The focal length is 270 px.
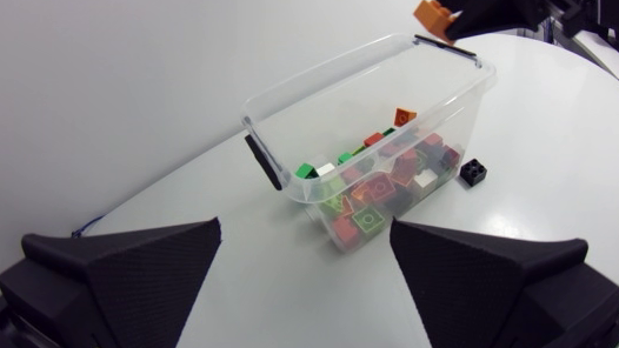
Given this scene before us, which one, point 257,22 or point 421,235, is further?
point 257,22

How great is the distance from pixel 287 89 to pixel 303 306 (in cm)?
27.5

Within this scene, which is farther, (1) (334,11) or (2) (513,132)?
(1) (334,11)

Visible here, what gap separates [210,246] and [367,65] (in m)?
0.35

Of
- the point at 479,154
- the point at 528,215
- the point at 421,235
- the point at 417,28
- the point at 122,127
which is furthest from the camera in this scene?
the point at 417,28

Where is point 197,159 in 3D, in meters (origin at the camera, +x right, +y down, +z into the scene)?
(-0.258, -0.032, 0.575)

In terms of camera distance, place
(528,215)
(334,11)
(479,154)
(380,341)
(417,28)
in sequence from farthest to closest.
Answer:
(417,28) > (334,11) > (479,154) > (528,215) > (380,341)

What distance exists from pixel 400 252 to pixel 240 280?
309 mm

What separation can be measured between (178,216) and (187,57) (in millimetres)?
316

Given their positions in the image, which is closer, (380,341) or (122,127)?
(380,341)

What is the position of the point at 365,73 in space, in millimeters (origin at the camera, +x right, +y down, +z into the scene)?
(83, -147, 368)

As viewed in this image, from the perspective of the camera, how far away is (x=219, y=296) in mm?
335

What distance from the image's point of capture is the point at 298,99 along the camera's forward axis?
0.34m

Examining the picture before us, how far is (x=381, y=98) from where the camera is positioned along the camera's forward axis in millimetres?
406

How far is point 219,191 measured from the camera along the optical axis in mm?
484

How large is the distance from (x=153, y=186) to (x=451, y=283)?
637mm

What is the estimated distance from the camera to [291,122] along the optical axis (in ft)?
1.16

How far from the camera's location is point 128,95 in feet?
1.42

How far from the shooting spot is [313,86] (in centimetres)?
34.4

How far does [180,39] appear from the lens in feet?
1.40

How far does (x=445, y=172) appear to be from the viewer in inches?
13.41

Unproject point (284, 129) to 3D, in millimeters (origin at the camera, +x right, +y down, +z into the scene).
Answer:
(-34, -59, 352)

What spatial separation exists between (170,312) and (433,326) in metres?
0.08
